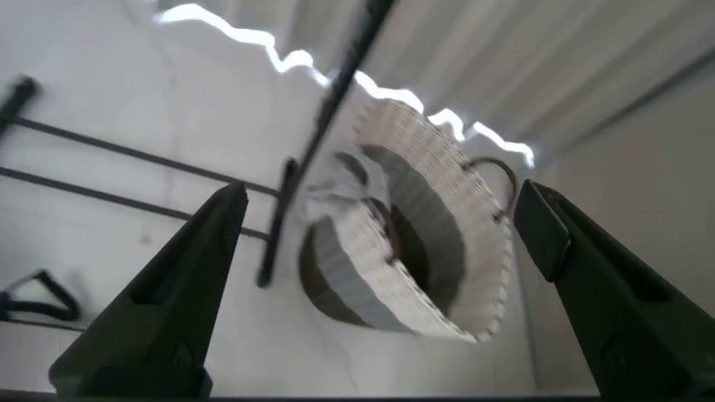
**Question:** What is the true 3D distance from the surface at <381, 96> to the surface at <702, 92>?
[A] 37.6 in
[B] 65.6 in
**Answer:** [A]

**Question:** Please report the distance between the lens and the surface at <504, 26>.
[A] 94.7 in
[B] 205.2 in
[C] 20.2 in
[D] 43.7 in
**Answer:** [D]

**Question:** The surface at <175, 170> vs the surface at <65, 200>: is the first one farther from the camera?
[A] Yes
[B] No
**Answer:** [A]

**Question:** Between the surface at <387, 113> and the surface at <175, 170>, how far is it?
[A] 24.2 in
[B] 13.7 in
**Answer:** [A]

